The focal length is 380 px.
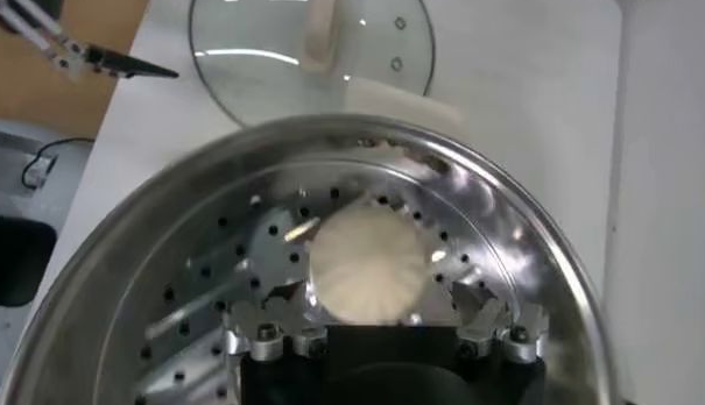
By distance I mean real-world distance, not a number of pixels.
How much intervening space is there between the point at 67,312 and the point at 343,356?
12.9 cm

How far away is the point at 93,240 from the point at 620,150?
0.571 m

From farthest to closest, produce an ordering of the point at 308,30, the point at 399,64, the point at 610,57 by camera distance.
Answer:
1. the point at 610,57
2. the point at 399,64
3. the point at 308,30

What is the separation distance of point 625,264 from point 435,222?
328mm

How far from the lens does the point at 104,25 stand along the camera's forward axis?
1044 mm

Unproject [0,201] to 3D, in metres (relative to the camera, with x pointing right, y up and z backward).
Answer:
(-0.745, 0.001, -0.822)

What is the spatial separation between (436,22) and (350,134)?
34.0 centimetres

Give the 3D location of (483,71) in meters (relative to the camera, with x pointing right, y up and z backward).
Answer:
(0.165, 0.166, -0.475)

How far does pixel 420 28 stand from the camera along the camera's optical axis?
46.7cm

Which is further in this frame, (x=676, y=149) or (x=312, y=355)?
(x=676, y=149)

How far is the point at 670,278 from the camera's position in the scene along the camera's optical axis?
0.388m

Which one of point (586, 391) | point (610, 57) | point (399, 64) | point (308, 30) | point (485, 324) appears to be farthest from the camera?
point (610, 57)

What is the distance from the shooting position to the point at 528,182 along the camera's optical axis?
46.2cm

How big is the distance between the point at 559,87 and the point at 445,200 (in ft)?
1.159

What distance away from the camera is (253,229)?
25.1 cm

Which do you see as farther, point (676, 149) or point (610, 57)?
point (610, 57)

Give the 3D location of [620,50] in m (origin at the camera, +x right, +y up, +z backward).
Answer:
(0.378, 0.214, -0.521)

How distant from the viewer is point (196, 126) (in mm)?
404

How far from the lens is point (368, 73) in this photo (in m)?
0.445

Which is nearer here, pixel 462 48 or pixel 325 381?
pixel 325 381

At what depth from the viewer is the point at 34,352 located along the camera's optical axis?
16.5 centimetres

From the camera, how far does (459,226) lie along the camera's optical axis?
0.259 meters

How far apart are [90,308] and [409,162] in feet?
0.613
